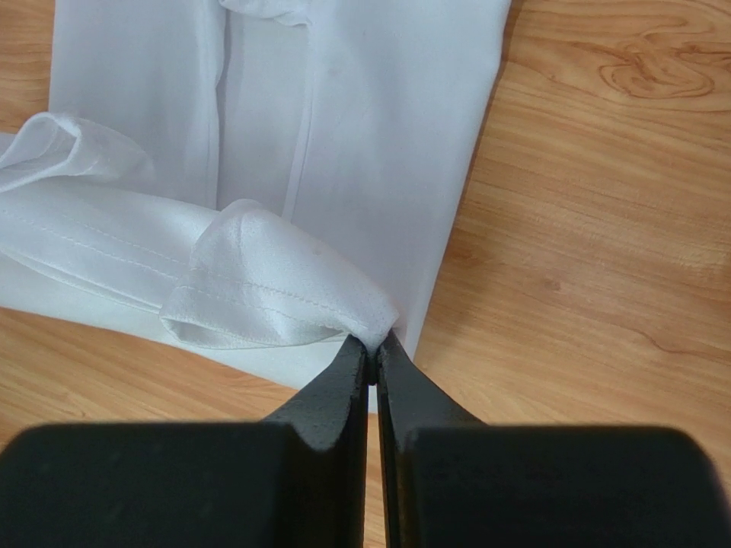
Input: If I'm looking through this camera, how far away is the point at (577, 183)? Tell me briefly.
Output: In this image, the depth of the point at (577, 183) is roughly 22.3 centimeters.
Input: If I drew a straight line from the point at (326, 339) to the point at (105, 482), how long would it be? Tell me briefly.
Output: Measured point to point, the point at (326, 339) and the point at (105, 482) are 11.3 centimeters apart.
Input: Depth reading at the point at (46, 139)? Tell me briefly.
Output: Relative to the camera, the point at (46, 139) sits at a depth of 16.9 centimeters.
Input: What depth would a depth sensor at the camera report for the point at (635, 265)? Tell me briefly.
Output: The point at (635, 265) sits 22.3 centimeters from the camera.
